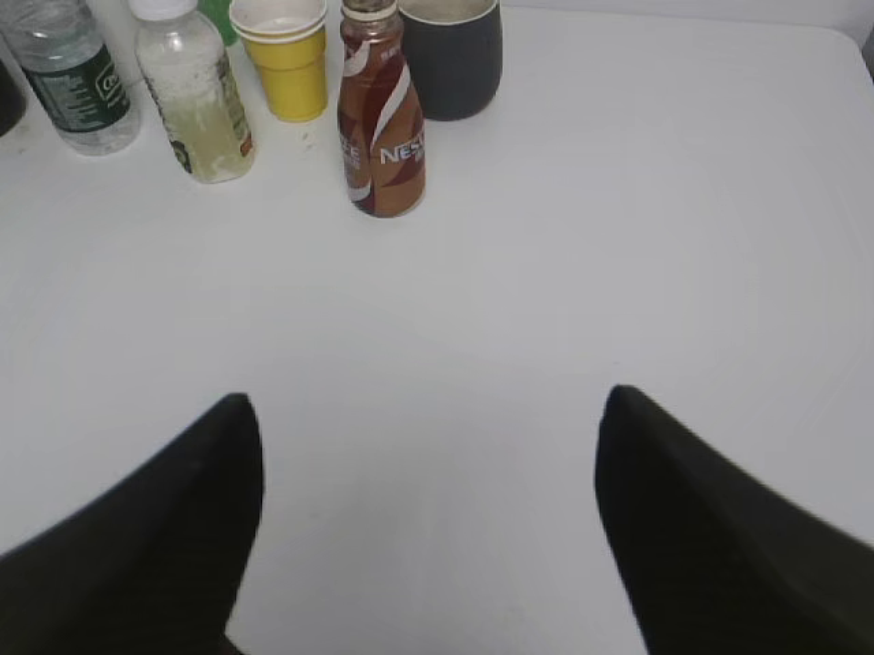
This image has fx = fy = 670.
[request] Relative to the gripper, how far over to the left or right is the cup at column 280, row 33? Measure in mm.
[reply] left by 98 mm
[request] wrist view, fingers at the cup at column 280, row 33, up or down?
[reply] up
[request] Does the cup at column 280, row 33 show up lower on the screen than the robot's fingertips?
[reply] no
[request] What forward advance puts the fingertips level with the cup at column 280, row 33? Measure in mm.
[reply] 407 mm
